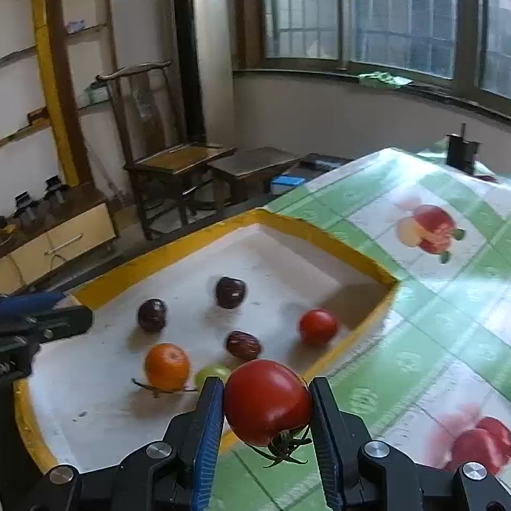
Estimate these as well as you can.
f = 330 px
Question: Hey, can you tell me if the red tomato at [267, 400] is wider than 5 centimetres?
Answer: No.

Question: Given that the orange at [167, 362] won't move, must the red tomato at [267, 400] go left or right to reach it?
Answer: Left.

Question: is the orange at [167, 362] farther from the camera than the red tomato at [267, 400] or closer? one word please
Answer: Farther.

